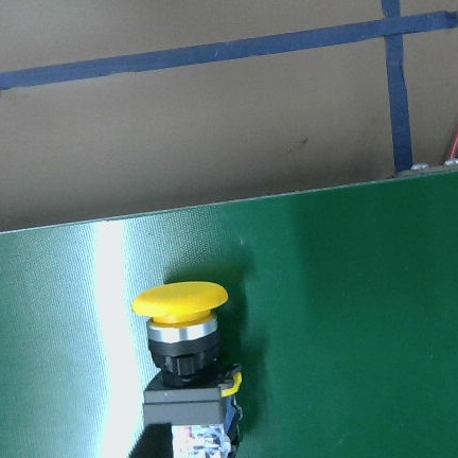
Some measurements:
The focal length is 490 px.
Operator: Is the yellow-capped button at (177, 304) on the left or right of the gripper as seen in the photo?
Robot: Looks like left.
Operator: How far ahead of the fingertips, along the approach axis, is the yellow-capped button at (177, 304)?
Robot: 1.9 inches.
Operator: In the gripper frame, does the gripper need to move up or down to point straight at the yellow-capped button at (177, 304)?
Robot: It's up in the gripper's frame.
